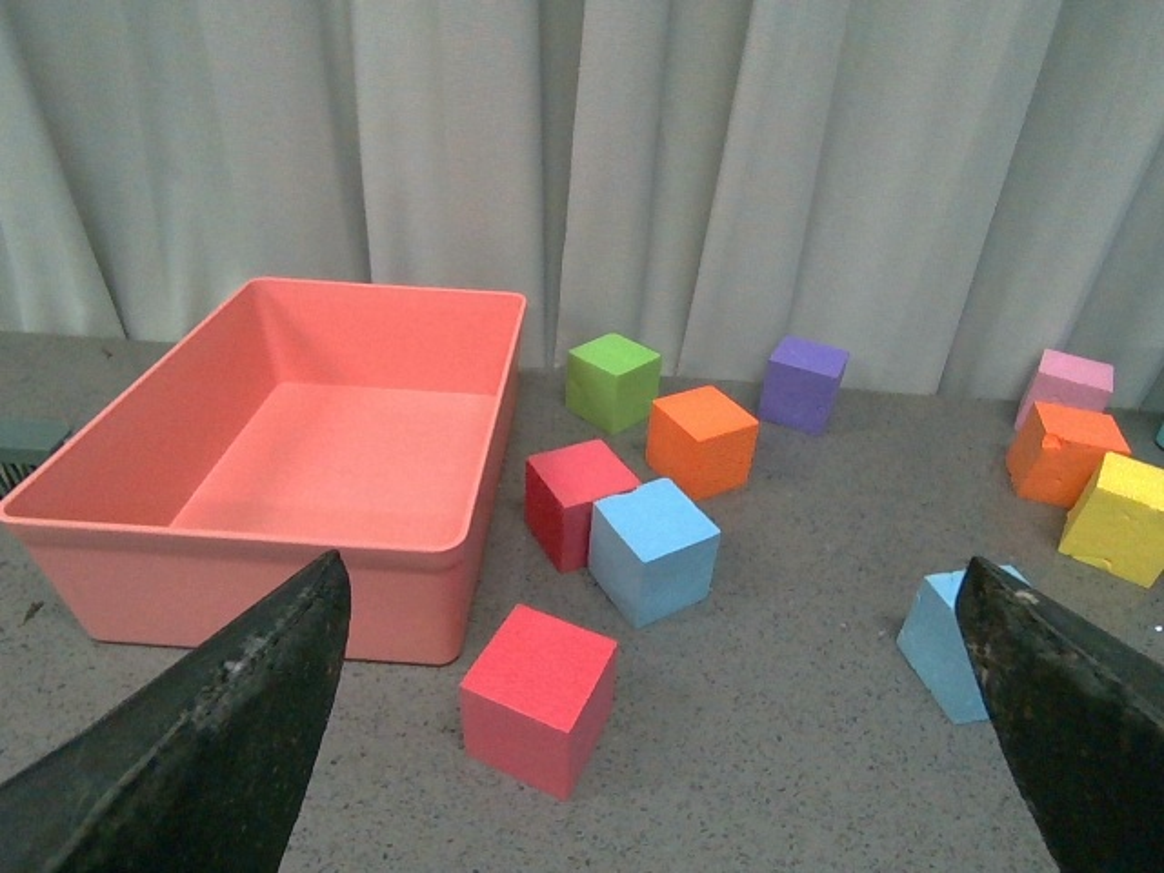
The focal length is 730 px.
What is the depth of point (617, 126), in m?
0.60
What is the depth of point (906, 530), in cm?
55.1
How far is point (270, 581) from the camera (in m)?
0.37
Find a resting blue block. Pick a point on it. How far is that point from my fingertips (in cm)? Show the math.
Where the fingertips would meet: at (654, 579), depth ≈ 10.2 cm
Resting blue block: at (652, 541), depth ≈ 43.0 cm
Ahead = object depth - fingertip depth = 43.0 - 10.2 = 32.8 cm
Right of the fingertips ≈ 3.2 cm
Down from the fingertips ≈ 3.7 cm
Straight-line distance = √(ahead² + right² + down²) = √(32.8² + 3.2² + 3.7²) = 33.2 cm
